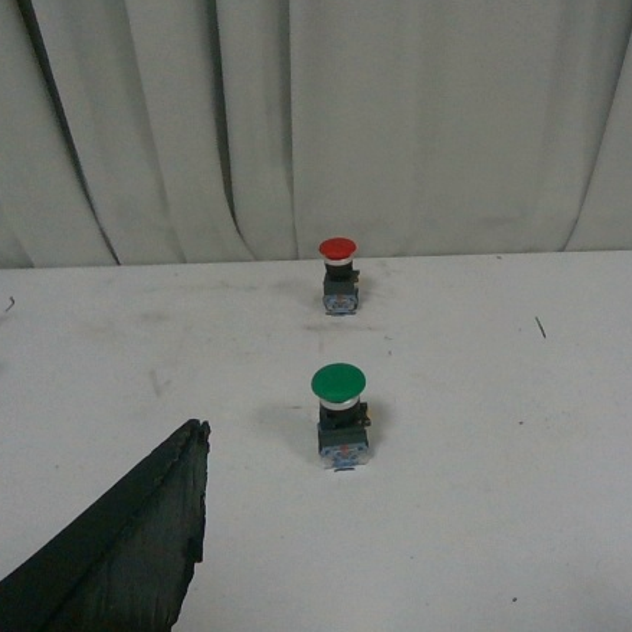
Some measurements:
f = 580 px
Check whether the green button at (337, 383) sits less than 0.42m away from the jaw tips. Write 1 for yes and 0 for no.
1

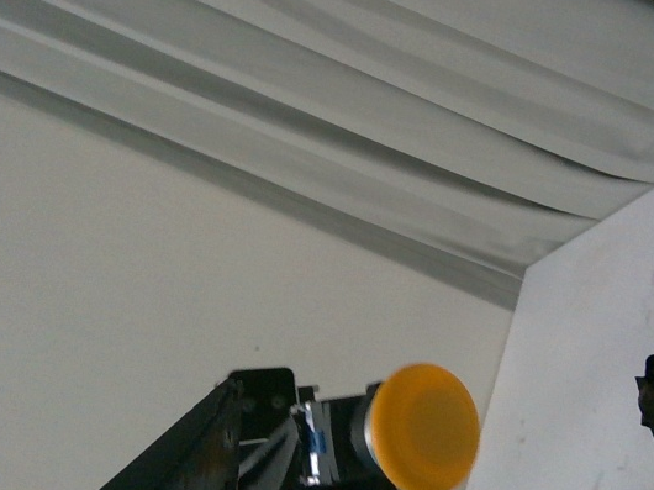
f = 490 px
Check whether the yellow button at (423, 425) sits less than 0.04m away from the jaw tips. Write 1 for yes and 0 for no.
1

